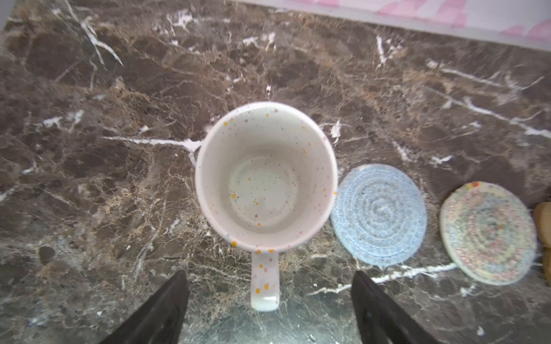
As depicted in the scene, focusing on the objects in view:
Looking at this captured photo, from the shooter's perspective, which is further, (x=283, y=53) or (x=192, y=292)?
(x=283, y=53)

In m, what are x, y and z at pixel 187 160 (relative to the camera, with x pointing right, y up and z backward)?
(-0.093, 0.012, -0.221)

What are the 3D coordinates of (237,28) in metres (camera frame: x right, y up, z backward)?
(-0.041, 0.178, -0.256)

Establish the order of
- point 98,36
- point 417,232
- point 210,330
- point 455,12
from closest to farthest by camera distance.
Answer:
point 210,330
point 417,232
point 98,36
point 455,12

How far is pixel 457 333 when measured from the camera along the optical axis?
7.97 inches

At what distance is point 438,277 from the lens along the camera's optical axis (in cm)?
21.2

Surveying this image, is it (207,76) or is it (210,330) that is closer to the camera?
(210,330)

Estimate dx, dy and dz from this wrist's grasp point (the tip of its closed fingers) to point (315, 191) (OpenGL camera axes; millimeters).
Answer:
(37, 37, -53)

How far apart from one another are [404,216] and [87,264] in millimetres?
342

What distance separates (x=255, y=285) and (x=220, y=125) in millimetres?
95

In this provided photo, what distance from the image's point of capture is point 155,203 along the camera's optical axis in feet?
0.69

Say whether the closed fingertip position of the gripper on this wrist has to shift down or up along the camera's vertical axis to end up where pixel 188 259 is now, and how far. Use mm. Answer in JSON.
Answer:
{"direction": "down", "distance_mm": 36}

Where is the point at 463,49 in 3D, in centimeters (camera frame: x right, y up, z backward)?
(27.0, 15.9, -26.7)

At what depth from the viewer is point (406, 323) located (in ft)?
0.20

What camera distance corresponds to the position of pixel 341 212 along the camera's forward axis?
0.703 feet

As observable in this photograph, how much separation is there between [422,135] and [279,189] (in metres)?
0.19

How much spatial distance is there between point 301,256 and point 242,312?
0.259 ft

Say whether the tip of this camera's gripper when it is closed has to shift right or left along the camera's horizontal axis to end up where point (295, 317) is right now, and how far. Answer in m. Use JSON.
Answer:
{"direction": "right", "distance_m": 0.029}

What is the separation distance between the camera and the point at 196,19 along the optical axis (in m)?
0.26

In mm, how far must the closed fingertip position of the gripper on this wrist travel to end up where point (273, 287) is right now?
28

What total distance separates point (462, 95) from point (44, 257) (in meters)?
0.52

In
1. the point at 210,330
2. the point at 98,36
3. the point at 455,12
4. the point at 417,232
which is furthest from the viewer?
the point at 455,12

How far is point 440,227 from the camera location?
21.8 centimetres

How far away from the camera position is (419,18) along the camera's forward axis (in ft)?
0.93

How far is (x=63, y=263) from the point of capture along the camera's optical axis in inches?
7.74

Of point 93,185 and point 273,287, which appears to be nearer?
point 273,287
